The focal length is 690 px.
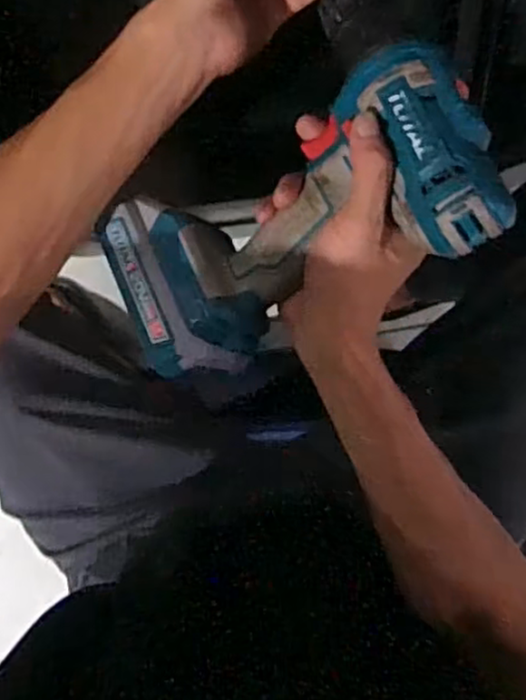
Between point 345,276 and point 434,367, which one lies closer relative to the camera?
point 345,276

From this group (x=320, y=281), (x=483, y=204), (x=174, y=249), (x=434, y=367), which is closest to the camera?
(x=483, y=204)

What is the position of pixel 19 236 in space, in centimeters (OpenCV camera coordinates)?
(-12.5, -6.0, 36.2)

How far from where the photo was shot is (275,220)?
38.2 cm

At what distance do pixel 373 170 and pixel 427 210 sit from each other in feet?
0.113

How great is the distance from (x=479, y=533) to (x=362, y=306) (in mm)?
151

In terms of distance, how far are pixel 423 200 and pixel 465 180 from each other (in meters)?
0.023

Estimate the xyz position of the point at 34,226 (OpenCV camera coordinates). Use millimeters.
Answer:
(-119, -66, 367)

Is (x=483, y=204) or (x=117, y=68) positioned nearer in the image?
(x=483, y=204)

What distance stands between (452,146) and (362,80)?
67 mm

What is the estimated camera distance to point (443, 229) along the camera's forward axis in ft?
1.084

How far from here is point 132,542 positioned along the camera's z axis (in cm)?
54.5

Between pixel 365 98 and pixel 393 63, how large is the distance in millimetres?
23

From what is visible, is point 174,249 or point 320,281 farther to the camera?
point 174,249

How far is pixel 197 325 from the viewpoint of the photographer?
38.4cm

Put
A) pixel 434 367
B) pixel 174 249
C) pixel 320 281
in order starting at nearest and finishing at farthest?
pixel 320 281, pixel 174 249, pixel 434 367

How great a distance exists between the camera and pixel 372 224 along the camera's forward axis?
0.346 meters

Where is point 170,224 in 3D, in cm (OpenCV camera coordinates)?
(-5.3, -7.4, 39.9)

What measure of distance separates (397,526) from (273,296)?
5.90 inches

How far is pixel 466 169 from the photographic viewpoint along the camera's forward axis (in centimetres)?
32.7

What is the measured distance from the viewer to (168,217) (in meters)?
0.402

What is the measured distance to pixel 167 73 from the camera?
0.379 meters

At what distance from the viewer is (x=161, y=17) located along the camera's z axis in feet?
1.208
